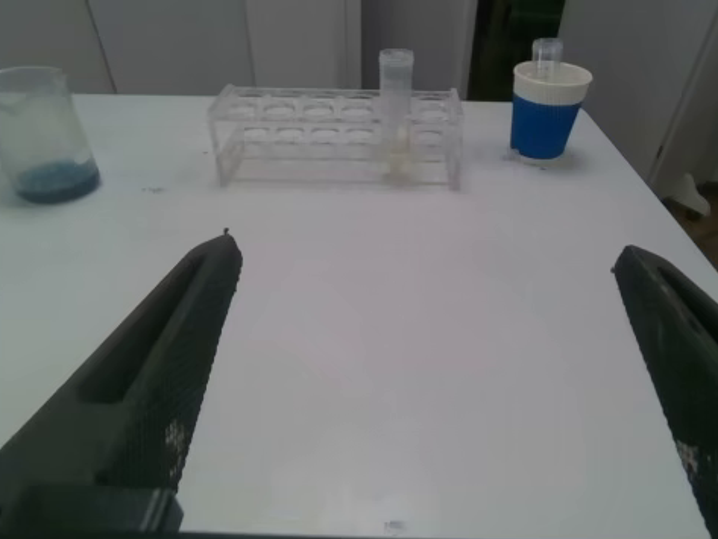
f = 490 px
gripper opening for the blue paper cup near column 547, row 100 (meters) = 0.062
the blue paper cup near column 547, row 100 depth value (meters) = 0.487
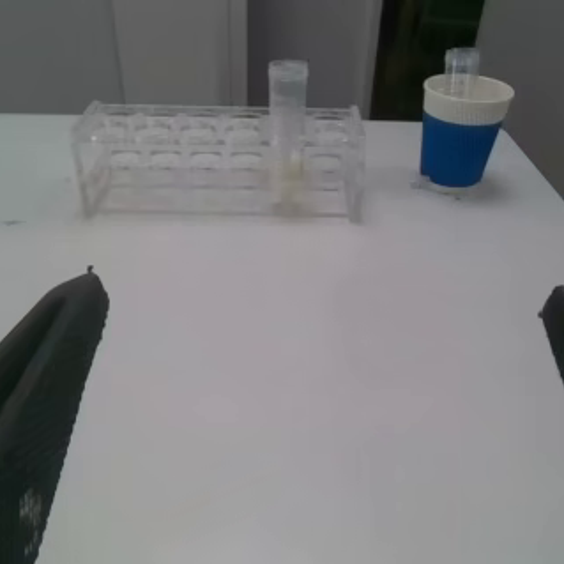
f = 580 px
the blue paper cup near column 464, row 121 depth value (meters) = 0.492
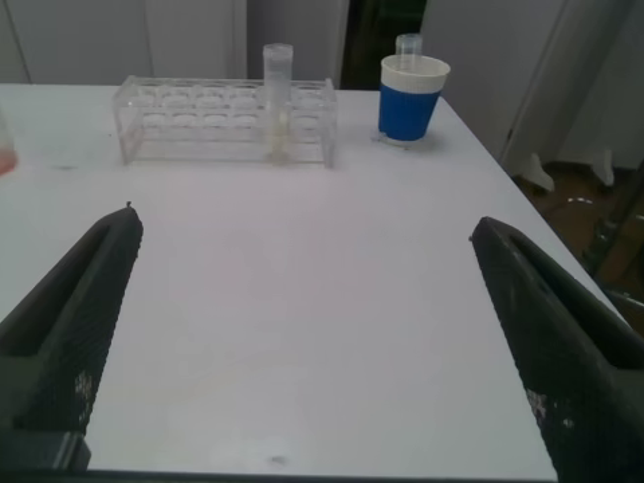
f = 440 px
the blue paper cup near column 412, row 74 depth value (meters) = 0.478
